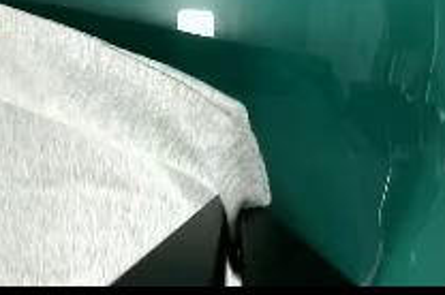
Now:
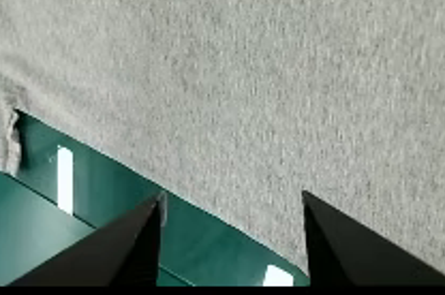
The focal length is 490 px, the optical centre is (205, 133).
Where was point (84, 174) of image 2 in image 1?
out of view
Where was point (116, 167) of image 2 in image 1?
out of view
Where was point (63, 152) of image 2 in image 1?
out of view
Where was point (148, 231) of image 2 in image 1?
on the gripper
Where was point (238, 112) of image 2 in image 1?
out of view
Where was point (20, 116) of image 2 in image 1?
out of view
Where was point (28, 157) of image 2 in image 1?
out of view
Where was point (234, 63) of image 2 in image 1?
out of view
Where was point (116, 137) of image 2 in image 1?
out of view
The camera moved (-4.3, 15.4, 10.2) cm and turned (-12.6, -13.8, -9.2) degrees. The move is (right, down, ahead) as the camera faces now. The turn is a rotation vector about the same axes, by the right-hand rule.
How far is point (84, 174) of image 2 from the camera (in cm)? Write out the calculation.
Match in image 1: out of view, so can't triangulate
Depth by eye ≈ 44.2 cm
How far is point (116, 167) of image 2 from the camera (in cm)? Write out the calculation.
Match in image 1: out of view, so can't triangulate
Depth by eye ≈ 41.3 cm
